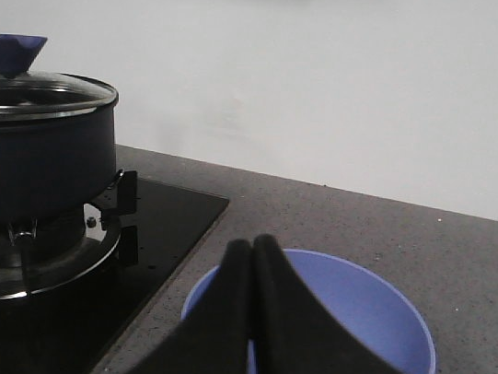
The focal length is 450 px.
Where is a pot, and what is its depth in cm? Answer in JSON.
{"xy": [35, 132], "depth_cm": 32.7}
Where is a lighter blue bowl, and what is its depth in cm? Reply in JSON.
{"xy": [373, 309], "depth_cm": 31.4}
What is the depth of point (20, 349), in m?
0.322
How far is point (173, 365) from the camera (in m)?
0.063
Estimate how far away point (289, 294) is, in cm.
8.4
